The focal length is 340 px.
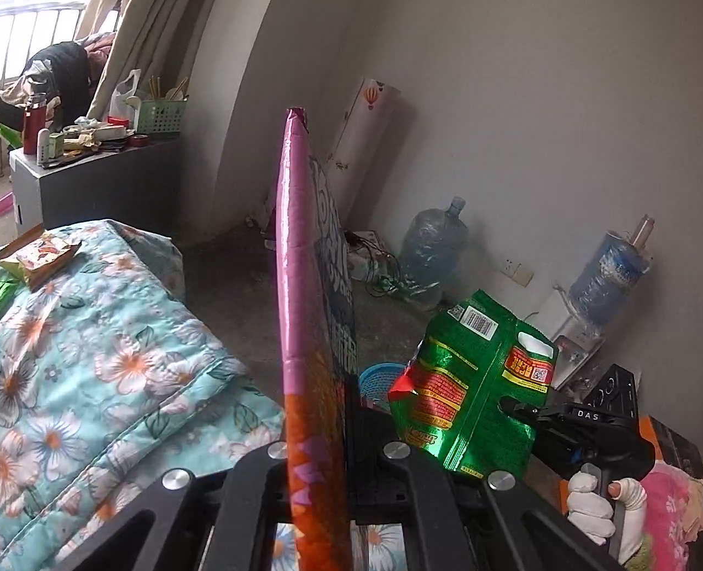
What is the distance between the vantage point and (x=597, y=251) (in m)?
1.187

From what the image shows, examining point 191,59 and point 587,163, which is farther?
point 587,163

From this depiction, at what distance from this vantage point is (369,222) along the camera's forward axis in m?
1.672

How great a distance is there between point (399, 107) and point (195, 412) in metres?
1.524

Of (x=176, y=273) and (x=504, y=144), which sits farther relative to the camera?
(x=504, y=144)

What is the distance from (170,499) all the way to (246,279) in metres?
1.192

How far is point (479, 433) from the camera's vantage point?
0.266 meters

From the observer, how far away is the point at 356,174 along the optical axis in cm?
141.8

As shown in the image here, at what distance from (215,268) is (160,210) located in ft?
1.074

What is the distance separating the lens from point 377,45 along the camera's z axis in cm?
129.1

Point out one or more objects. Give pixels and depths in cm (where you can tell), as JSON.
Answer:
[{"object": "cluttered grey cabinet", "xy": [81, 175], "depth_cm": 69.0}, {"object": "green bag", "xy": [475, 388]}, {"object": "floral bedspread", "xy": [65, 366], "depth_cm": 20.6}]

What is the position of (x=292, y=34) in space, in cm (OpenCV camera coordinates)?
(-21.6, -98.3, 102.1)

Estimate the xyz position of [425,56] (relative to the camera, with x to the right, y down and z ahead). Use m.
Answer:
(0.343, -1.048, 1.246)

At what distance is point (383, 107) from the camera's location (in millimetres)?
1240

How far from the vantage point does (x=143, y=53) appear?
84.8cm

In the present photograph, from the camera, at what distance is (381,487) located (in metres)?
0.077

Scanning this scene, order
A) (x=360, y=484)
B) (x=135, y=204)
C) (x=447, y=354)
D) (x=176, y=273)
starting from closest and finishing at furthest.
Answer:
(x=360, y=484)
(x=447, y=354)
(x=176, y=273)
(x=135, y=204)

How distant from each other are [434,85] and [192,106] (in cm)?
103.2
